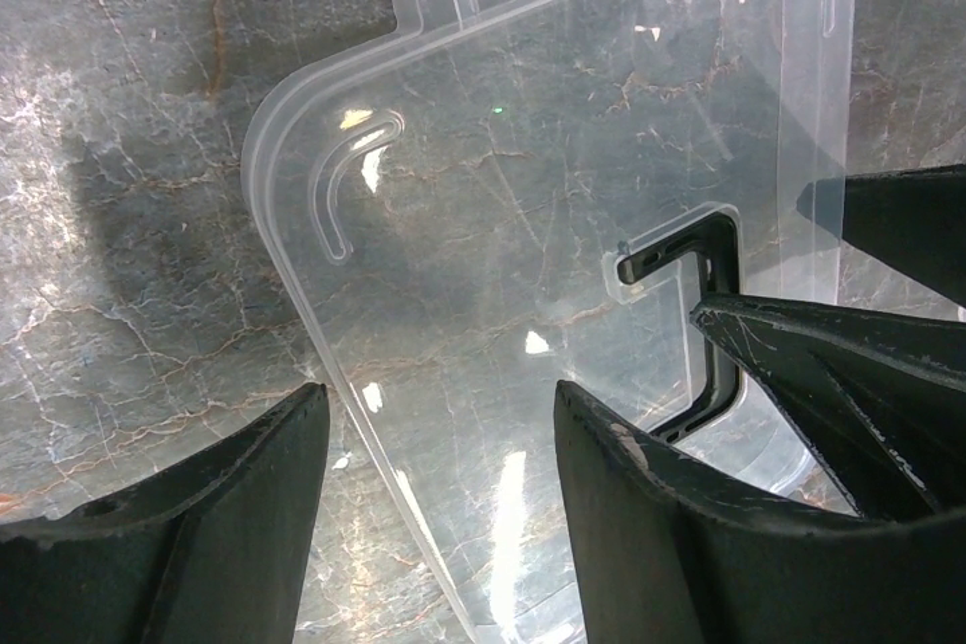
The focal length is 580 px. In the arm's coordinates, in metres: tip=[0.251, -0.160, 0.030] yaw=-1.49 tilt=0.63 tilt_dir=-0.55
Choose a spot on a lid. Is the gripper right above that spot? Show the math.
Lid: pixel (498, 148)
Where the gripper would land: (408, 360)
Gap right in the picture ≈ 0.027 m
Gap up in the picture ≈ 0.058 m
Picture right, in the arm's axes = (cos(yaw), sin(yaw)) = (cos(-1.49), sin(-1.49)) = (0.081, -0.997)
Picture up, in the arm's axes = (-sin(yaw), cos(yaw)) = (0.997, 0.081)
Move = gap right * picture right + gap up * picture up = 0.027 * (0.081, -0.997) + 0.058 * (0.997, 0.081) = (0.060, -0.022) m
Target = tip + move = (0.251, -0.160) + (0.060, -0.022) = (0.311, -0.182) m
Length of the move = sqrt(0.060^2 + (-0.022)^2) = 0.064 m
Lined up (within 0.02 m)? 0.064 >= 0.02, so no
